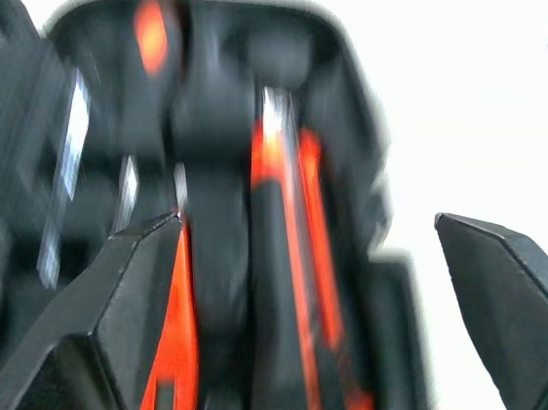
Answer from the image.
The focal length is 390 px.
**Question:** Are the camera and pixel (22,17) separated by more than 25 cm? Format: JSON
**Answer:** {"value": false}

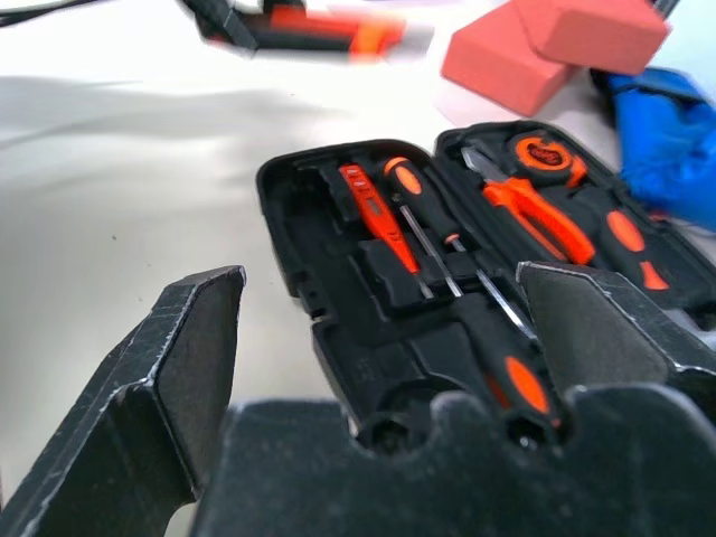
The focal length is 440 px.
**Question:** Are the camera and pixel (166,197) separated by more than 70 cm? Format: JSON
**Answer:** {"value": false}

